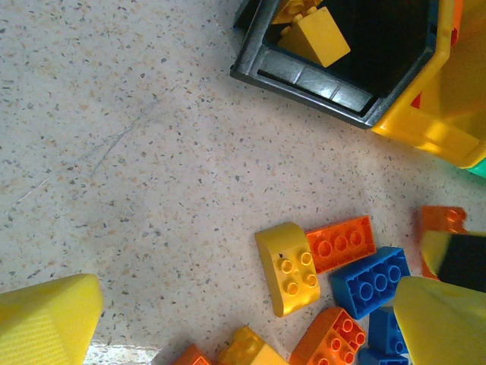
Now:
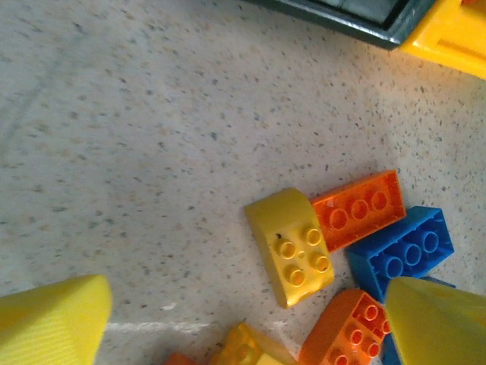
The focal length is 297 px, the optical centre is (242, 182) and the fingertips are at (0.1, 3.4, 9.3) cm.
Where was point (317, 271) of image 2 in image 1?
[307, 285]
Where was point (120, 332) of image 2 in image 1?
[154, 322]
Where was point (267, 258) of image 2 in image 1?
[270, 273]
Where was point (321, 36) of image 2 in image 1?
[317, 114]
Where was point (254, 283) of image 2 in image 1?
[257, 294]
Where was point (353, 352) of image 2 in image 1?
[333, 357]
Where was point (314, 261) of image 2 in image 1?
[305, 278]
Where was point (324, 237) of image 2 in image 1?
[313, 261]
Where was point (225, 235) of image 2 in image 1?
[239, 253]
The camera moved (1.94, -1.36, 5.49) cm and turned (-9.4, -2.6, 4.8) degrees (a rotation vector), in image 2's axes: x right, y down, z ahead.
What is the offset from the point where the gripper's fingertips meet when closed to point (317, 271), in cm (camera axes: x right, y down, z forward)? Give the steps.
Same point in image 1: (307, 285)
Lens distortion: small
With the camera's turn undone = (307, 285) rotated by (9.4, 2.6, -4.8) degrees = (325, 228)
Parallax in y = 228 - 271 = -43 px
Pixels from centre = 228 - 182 = 46 px
Depth = (focal length · move down - pixels from centre · move ahead) / parallax = (297 · (-1.36) - 46 · 5.49) / (-43) = (-403.92 - 252.54) / (-43) = -656.46 / (-43) = 15.3 cm
Right of the camera = (x - centre x) · depth / focal length = (317 - 242) · 15.3 / 297 = 3.9 cm
Down from the camera = (y - centre y) · depth / focal length = (271 - 182) · 15.3 / 297 = 4.6 cm
Offset = (right, down, depth) - fingertips = (3.9, 4.6, 15.3) - (0.1, 3.4, 9.3) = (3.8, 1.2, 6.0) cm
If I closed now, would that point be between the fingertips? no
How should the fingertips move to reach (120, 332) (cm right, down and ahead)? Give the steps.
Same point in image 1: (154, 322)
Lens distortion: small
With the camera's turn undone = (154, 322) rotated by (9.4, 2.6, -4.8) degrees = (183, 271)
Parallax in x = 183 - 120 = 63 px
Pixels from centre = 183 - 242 = -59 px
Depth = (focal length · move right - pixels from centre · move ahead) / parallax = (297 · 1.94 - (-59) · 5.49) / 63 = (576.18 - (-323.91)) / 63 = 900.09 / 63 = 14.3 cm
Right of the camera = (x - centre x) · depth / focal length = (120 - 242) · 14.3 / 297 = -5.9 cm
Down from the camera = (y - centre y) · depth / focal length = (332 - 182) · 14.3 / 297 = 7.2 cm
Offset = (right, down, depth) - fingertips = (-5.9, 7.2, 14.3) - (0.1, 3.4, 9.3) = (-6.0, 3.8, 5.0) cm
If I closed now, would that point be between the fingertips? no
